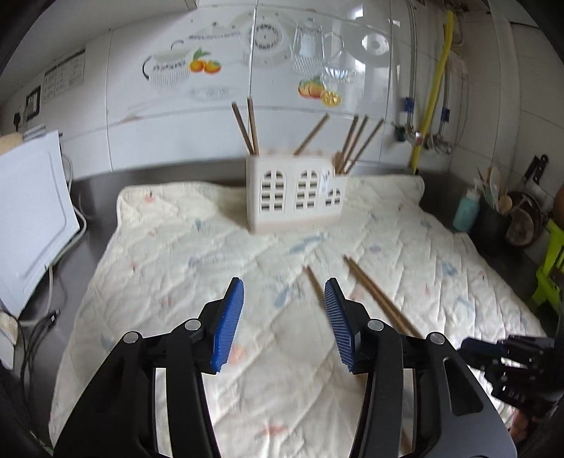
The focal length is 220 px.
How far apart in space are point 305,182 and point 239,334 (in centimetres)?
26.3

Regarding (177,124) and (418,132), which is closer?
(177,124)

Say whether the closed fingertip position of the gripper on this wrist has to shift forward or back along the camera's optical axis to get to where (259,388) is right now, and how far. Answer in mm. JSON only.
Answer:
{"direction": "forward", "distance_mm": 33}

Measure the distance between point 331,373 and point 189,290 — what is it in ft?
0.670

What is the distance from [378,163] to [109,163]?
668 mm

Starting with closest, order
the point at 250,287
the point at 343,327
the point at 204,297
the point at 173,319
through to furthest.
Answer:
the point at 343,327 < the point at 173,319 < the point at 204,297 < the point at 250,287

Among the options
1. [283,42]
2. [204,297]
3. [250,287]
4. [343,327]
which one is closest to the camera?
[343,327]

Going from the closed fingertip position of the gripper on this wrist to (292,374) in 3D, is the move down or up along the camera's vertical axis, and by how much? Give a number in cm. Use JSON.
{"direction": "down", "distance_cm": 10.9}

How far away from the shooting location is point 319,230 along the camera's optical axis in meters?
0.417

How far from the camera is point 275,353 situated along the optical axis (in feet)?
0.654

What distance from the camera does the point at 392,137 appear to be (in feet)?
1.589

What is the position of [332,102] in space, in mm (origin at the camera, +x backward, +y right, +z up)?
(-416, 107, 279)

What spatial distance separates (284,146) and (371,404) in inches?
18.48

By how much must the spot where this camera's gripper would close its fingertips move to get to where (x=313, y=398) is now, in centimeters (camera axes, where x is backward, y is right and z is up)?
(-2.6, 2.7, -12.6)

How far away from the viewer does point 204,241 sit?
36.0cm

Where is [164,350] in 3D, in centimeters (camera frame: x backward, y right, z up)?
(-6.3, -4.5, -4.6)

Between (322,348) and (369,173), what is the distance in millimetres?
430

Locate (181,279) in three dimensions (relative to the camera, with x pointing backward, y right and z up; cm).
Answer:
(-27.8, -14.7, -7.3)

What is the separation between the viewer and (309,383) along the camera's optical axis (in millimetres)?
171

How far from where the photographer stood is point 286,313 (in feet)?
0.812

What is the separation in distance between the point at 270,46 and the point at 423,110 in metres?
0.437

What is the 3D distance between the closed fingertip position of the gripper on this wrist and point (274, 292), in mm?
153

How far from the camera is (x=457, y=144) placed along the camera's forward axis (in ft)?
1.689

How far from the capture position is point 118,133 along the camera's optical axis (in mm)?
340

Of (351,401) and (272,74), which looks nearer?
(351,401)

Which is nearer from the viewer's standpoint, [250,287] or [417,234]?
[250,287]

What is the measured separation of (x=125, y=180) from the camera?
15.16 inches
